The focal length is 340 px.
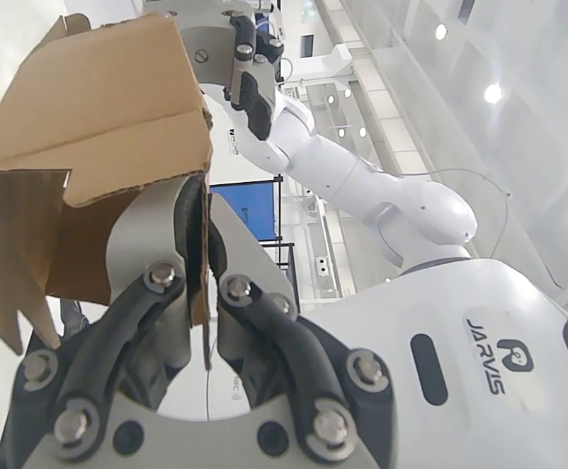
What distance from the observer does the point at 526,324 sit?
40.7cm

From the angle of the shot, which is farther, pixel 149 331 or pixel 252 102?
pixel 252 102

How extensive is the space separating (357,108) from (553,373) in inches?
251.23

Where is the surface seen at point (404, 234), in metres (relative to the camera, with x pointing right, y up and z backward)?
(0.183, 0.002, -0.577)

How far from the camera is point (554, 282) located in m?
4.181

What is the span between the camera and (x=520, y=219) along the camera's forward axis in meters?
4.434

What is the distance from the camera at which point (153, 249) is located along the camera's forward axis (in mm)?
94

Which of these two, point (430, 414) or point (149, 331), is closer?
point (149, 331)

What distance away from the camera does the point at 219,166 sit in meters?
4.230

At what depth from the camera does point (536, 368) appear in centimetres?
37.7

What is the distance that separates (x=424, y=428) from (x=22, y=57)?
1.991 feet

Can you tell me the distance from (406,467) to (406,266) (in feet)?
0.915

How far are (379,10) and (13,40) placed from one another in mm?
6400

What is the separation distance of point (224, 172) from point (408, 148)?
2995 mm

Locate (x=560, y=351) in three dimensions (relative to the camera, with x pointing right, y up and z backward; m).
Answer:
(0.276, -0.117, -0.398)

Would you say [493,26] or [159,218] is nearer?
[159,218]

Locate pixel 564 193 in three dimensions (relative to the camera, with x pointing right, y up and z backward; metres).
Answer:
(2.790, 0.423, -3.861)

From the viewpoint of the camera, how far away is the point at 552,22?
3.495 m

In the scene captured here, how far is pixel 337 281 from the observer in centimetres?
544.3

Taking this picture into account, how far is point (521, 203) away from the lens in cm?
437.8

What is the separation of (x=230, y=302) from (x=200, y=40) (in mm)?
161

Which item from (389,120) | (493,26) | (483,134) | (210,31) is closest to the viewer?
(210,31)

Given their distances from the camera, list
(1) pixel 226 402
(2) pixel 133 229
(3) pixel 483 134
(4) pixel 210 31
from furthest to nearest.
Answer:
(3) pixel 483 134 > (1) pixel 226 402 > (4) pixel 210 31 > (2) pixel 133 229
